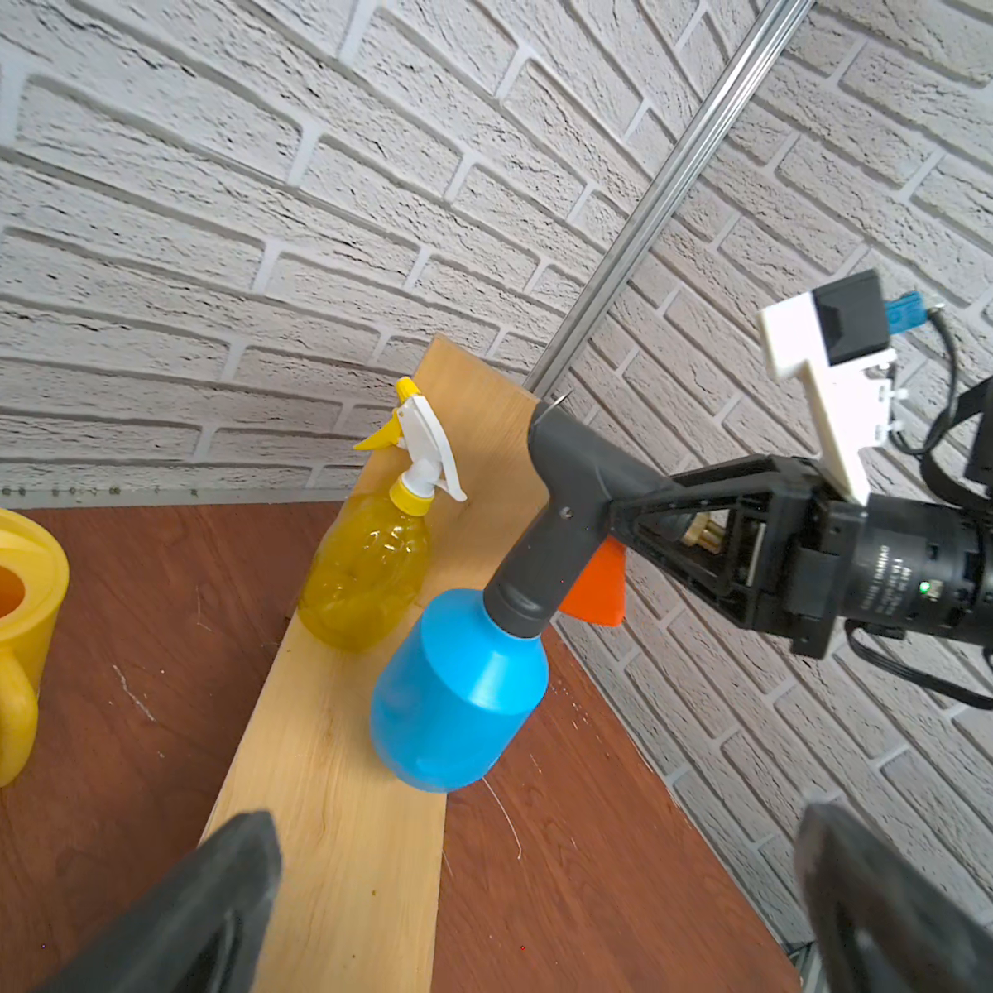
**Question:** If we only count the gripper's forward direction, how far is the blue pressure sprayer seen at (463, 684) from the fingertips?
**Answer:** about 0.183 m

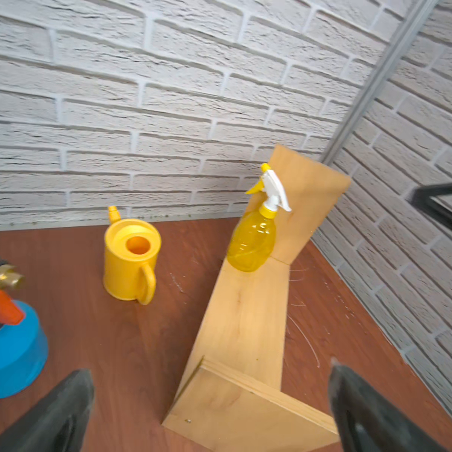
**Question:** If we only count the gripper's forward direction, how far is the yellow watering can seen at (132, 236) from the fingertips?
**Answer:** about 0.336 m

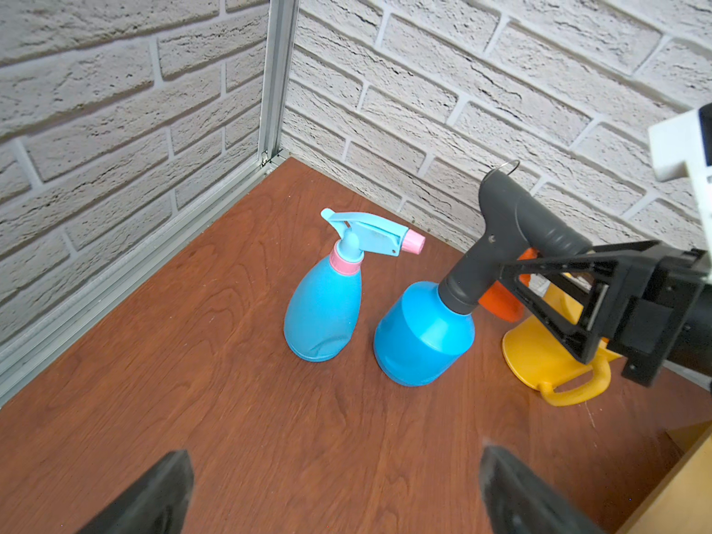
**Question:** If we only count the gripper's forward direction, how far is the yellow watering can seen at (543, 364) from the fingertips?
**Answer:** about 0.266 m

